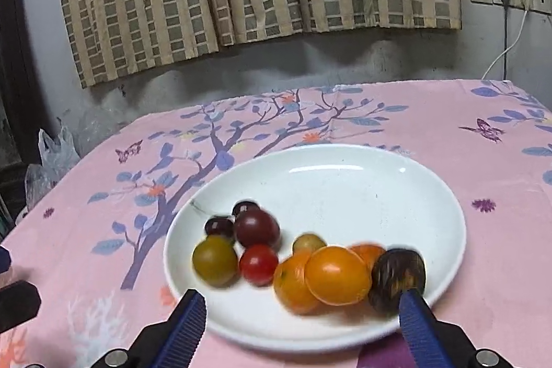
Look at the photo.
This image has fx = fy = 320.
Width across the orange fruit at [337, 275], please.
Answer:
0.038 m
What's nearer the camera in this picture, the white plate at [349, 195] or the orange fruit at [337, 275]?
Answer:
the orange fruit
